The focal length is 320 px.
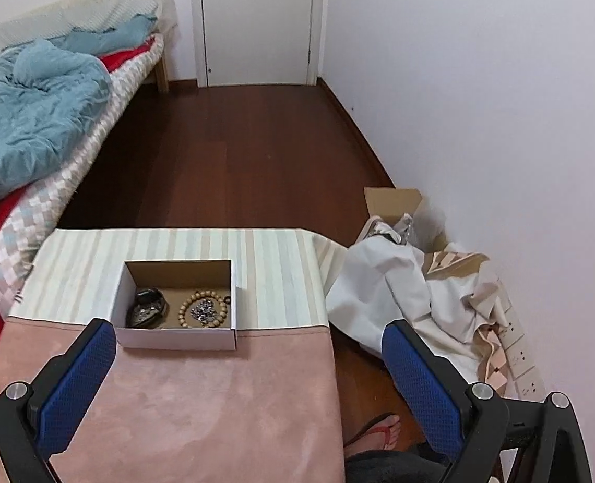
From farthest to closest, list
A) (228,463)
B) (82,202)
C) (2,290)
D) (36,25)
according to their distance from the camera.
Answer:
(36,25), (82,202), (2,290), (228,463)

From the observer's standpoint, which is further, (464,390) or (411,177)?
(411,177)

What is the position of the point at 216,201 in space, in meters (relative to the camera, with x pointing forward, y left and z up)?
(1.329, 0.340, 0.172)

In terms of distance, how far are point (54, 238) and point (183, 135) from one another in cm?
128.8

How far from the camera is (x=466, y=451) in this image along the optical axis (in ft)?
0.177

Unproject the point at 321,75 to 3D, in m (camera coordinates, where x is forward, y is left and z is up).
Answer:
(2.316, -0.226, 1.309)

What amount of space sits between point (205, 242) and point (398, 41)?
1162 millimetres

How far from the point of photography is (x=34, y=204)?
22.95 inches

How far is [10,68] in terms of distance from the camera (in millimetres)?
1064

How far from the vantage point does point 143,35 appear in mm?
1523

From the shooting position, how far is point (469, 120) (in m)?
0.816

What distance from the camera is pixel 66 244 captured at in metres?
0.538

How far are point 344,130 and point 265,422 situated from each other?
5.881 ft

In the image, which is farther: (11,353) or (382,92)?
(382,92)

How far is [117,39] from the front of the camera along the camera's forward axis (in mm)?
1473

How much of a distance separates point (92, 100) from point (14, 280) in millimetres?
711

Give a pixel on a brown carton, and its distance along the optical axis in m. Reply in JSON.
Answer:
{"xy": [394, 202], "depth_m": 1.088}

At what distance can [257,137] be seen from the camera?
5.652 ft
